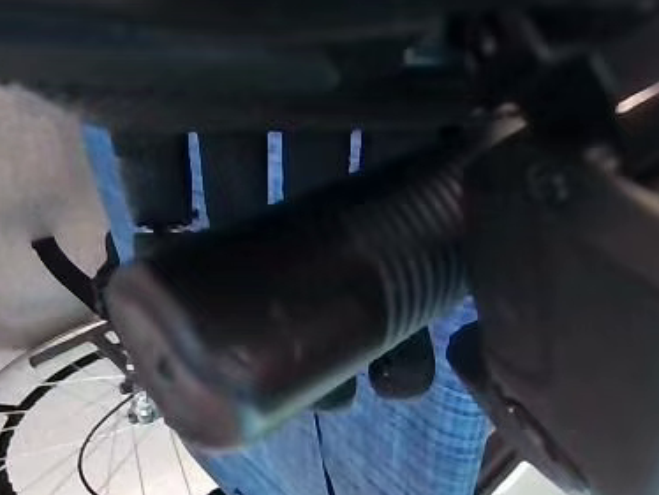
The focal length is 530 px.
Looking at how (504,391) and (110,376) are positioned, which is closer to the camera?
(504,391)

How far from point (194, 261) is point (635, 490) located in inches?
2.77

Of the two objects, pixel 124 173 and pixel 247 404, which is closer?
pixel 247 404

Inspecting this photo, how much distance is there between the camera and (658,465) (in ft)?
0.236

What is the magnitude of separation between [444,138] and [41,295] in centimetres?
81.6

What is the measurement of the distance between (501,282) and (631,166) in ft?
0.074

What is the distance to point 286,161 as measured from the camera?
0.342ft

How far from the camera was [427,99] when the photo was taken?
0.081m

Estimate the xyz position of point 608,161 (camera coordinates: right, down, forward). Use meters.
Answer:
(0.032, -0.009, 0.065)

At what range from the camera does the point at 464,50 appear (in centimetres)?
7.4

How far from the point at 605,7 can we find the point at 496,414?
0.199 feet

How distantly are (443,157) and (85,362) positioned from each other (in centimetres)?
83.9

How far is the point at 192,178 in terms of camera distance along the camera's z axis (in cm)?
11.3

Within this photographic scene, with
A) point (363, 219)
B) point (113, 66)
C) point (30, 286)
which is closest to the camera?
point (113, 66)

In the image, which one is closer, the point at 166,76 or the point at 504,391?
the point at 166,76

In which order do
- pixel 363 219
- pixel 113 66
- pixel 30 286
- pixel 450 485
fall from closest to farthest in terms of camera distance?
pixel 113 66 → pixel 363 219 → pixel 450 485 → pixel 30 286

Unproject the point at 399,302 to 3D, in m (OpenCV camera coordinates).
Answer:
(0.011, 0.009, 0.085)

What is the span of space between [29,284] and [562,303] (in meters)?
0.829

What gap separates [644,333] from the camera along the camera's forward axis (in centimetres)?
6.6

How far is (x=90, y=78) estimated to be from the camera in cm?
6.3

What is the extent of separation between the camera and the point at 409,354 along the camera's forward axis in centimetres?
12.1

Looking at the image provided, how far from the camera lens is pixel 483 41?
0.071 m

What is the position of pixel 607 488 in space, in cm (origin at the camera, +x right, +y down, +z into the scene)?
(4.1, 3.6, 7.9)
